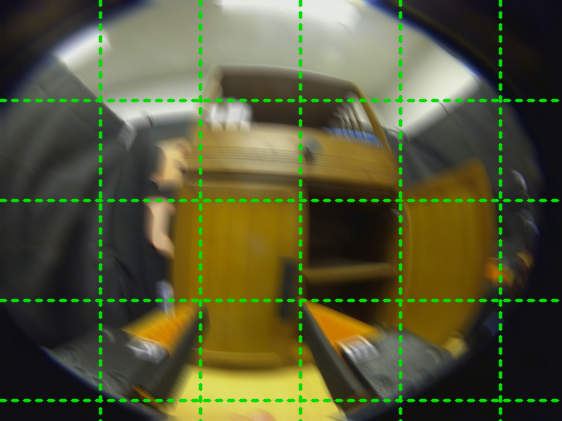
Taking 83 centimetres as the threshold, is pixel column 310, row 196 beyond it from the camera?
No.
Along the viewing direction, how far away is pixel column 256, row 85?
Looking through the camera, pixel column 256, row 85 is about 62.2 centimetres away.
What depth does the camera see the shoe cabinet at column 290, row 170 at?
In camera coordinates, the shoe cabinet at column 290, row 170 has a depth of 38.5 centimetres.
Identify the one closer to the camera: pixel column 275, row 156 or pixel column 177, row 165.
Comparing pixel column 275, row 156 with pixel column 177, row 165, the nearer to the camera is pixel column 275, row 156.
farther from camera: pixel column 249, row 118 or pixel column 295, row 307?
When pixel column 249, row 118 and pixel column 295, row 307 are compared by camera distance, the farther is pixel column 249, row 118.
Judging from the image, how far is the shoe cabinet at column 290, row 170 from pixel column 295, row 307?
The shoe cabinet at column 290, row 170 and pixel column 295, row 307 are 31.9 centimetres apart.
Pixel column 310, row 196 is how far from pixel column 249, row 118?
A straight line from pixel column 249, row 118 to pixel column 310, row 196 would be 33.5 centimetres long.
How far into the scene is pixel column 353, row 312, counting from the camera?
Measured from the camera, pixel column 353, row 312 is 55.6 centimetres away.
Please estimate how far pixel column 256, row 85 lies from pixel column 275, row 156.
In the real scene, pixel column 256, row 85 and pixel column 275, row 156 are separated by 53.1 centimetres, point to point.
